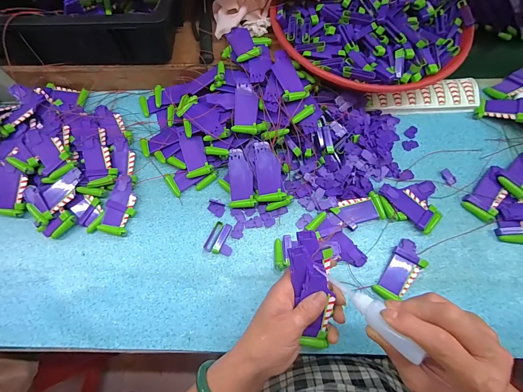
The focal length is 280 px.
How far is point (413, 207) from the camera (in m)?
0.420
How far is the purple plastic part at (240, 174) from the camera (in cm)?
43.1
